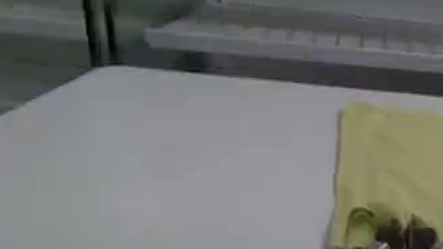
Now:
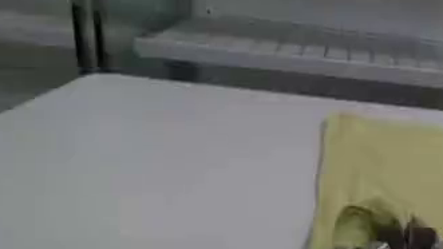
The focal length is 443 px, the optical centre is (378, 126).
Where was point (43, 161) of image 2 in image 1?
[57, 157]
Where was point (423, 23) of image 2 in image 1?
[436, 8]
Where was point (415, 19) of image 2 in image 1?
[428, 4]
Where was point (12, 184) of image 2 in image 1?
[27, 181]
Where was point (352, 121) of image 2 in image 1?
[369, 111]
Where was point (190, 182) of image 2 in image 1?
[206, 177]
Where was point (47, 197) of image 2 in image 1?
[62, 195]
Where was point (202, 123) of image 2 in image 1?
[216, 116]
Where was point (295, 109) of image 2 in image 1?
[309, 99]
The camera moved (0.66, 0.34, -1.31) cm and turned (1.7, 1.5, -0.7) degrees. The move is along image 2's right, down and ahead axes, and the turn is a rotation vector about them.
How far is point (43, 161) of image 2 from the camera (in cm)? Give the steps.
Match in image 1: (57, 157)
Lens distortion: too large to triangulate
Depth by eye: about 33.4 cm
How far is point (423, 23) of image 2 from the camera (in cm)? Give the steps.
Match in image 1: (436, 8)
Lens distortion: small
Without the rotation = (436, 8) rotated by (-1.7, -1.5, 0.7) degrees = (425, 23)
Disparity in x = 425 - 423 = 2 px, too small to triangulate
Depth by eye: about 136.8 cm
